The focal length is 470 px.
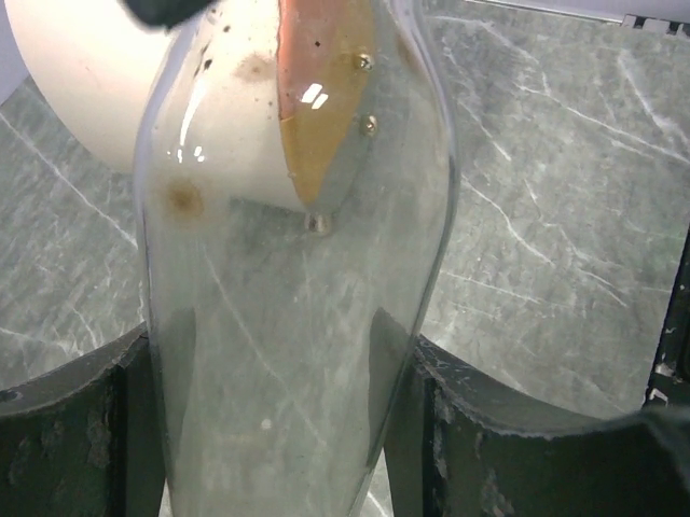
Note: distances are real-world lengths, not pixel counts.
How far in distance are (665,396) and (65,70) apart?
0.42 metres

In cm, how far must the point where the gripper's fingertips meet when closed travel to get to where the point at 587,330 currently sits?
27.8

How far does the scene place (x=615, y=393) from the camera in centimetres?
32.6

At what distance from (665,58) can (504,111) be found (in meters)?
0.15

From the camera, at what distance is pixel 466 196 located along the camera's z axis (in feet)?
1.33

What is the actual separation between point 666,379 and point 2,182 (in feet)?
2.04

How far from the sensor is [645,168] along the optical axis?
40.1 cm

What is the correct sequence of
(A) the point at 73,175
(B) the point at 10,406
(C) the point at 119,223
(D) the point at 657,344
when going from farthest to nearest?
(A) the point at 73,175, (C) the point at 119,223, (D) the point at 657,344, (B) the point at 10,406

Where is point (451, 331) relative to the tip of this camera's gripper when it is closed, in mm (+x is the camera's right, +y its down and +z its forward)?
(98, 36, 206)

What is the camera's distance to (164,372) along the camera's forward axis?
4.67 inches

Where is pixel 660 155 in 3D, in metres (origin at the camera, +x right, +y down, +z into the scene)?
(0.257, -0.084, 0.405)

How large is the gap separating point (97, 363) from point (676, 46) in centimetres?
55.2

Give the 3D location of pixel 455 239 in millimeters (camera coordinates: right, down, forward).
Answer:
(88, -15, 387)

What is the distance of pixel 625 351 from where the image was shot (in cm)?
33.7

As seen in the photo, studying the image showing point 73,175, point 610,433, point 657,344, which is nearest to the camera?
point 610,433

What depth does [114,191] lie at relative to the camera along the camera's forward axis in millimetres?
446

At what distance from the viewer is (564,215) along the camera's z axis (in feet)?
1.27

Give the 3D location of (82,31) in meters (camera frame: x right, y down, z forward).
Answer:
(-0.139, -0.120, 0.232)

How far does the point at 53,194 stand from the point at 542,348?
18.59 inches

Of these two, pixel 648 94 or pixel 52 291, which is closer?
pixel 52 291

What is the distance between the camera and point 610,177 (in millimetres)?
400

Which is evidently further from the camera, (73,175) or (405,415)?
(73,175)

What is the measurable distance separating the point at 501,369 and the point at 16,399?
318 millimetres

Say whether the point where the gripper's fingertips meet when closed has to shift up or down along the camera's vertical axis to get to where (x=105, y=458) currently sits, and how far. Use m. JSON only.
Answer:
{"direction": "down", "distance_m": 0.019}

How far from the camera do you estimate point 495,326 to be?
0.35m

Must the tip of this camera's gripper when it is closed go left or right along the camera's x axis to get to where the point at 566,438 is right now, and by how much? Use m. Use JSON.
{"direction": "right", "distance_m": 0.041}

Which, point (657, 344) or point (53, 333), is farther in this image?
point (53, 333)
